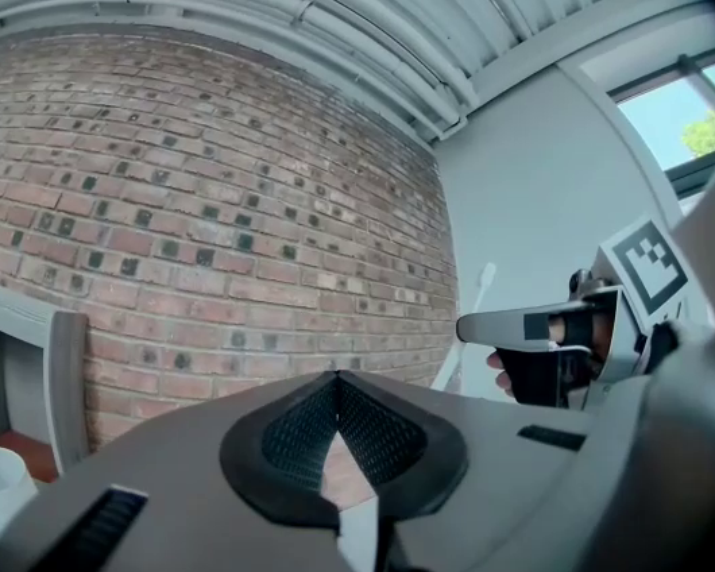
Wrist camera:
**Question:** Which is farther from the spot the photo was taken from, pixel [412, 356] or pixel [310, 167]?
A. pixel [310, 167]
B. pixel [412, 356]
**Answer:** B. pixel [412, 356]

**Question:** How far is pixel [453, 286] from me, looking through this camera?
A. 123.3 inches
B. 41.7 inches
C. 71.7 inches
D. 24.3 inches
**Answer:** B. 41.7 inches

**Question:** In three-dimensional space, how far apart are pixel [310, 167] and pixel [489, 350]?
A. 44.4 inches
B. 11.1 inches
C. 22.2 inches
D. 88.8 inches
**Answer:** A. 44.4 inches

**Question:** How far does pixel [263, 145] lie from the point of view of this shot?
A. 34.8 inches
B. 59.8 inches
C. 11.8 inches
D. 20.2 inches
**Answer:** D. 20.2 inches

**Question:** If I'm looking through this camera, how far away is pixel [197, 131]?
A. 31.4 inches
B. 15.2 inches
**Answer:** B. 15.2 inches

**Question:** Quick one: depth of pixel [489, 350]?
A. 70.5 inches
B. 136.4 inches
C. 36.4 inches
**Answer:** C. 36.4 inches

**Question:** Tell me the distance from the viewpoint to pixel [363, 290].
A. 45.1 inches
B. 26.0 inches
**Answer:** B. 26.0 inches

